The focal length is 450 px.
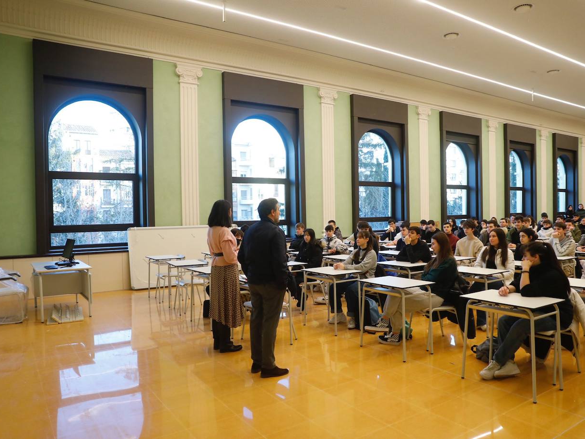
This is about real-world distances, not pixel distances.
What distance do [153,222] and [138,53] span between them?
3030 mm

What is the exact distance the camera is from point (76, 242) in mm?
7984

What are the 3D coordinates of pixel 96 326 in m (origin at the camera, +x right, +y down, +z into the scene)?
(-2.40, 1.31, 5.59)

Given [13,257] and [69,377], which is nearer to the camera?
[69,377]

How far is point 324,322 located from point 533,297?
106 inches

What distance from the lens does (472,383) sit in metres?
3.59

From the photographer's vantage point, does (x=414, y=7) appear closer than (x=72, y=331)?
No

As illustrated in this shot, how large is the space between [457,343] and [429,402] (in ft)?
5.31

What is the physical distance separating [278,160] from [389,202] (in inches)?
136

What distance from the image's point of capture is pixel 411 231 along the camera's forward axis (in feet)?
19.5

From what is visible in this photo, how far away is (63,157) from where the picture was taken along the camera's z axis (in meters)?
7.85

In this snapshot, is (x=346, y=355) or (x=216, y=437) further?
(x=346, y=355)

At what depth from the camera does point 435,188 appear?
40.8 ft

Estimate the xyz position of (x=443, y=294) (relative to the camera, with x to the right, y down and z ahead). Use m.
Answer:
(1.55, 0.77, 4.61)

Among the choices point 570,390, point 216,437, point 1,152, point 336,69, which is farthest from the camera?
point 336,69

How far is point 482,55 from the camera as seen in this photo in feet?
31.8

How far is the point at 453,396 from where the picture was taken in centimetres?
335

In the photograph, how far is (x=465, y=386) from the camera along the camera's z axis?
3517 millimetres

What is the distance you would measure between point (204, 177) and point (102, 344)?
4.53m

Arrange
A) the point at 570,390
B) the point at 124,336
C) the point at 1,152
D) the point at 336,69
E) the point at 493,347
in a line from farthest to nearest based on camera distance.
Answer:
the point at 336,69 > the point at 1,152 > the point at 124,336 > the point at 493,347 > the point at 570,390

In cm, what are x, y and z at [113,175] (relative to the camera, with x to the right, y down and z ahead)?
(-324, -79, 828)

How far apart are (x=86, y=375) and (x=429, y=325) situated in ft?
10.3

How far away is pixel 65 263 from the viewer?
20.5 ft
